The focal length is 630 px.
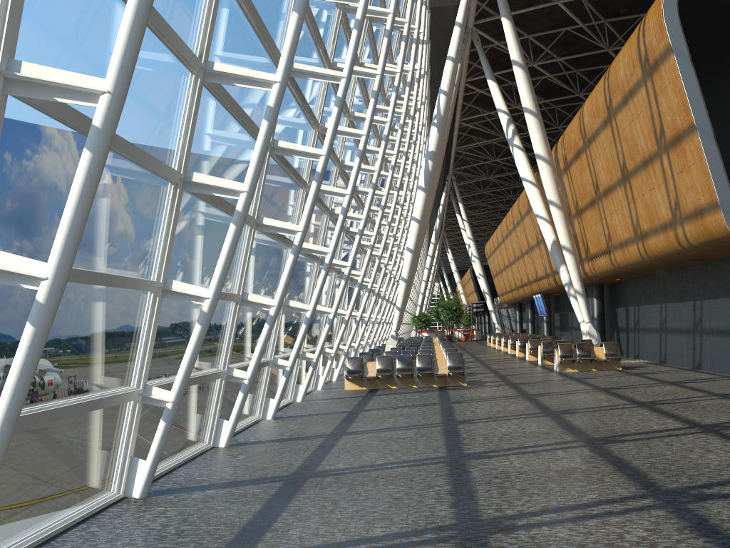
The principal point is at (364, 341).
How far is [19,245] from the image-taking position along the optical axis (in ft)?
14.0

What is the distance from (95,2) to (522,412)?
9031 mm

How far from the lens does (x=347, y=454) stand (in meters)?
8.27

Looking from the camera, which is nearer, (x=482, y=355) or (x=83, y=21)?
(x=83, y=21)

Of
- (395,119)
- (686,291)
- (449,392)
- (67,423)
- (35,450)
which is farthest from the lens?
(395,119)

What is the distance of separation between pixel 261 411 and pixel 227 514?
615 centimetres

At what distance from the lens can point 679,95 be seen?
12.6 meters

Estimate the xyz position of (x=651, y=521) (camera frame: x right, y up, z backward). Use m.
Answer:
(2.30, -1.43, -5.03)

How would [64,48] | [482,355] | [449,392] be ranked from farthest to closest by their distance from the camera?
1. [482,355]
2. [449,392]
3. [64,48]

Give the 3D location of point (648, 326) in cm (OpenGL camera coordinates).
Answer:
(1002, 56, -2221)

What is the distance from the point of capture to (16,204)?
4163mm

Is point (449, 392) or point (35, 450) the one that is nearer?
point (35, 450)

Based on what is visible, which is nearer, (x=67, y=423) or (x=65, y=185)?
(x=65, y=185)

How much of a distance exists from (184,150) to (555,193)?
18742 mm

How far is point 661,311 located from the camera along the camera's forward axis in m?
21.0

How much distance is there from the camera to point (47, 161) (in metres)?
4.38

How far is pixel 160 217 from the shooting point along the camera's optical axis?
6260 mm

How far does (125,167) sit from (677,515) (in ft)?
17.9

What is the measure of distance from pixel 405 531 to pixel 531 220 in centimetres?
2739

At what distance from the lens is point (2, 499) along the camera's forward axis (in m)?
4.68

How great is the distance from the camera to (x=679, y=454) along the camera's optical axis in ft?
24.2

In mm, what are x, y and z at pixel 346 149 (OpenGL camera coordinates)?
(-439, 4653, -15180)

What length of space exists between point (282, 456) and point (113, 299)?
3461 mm
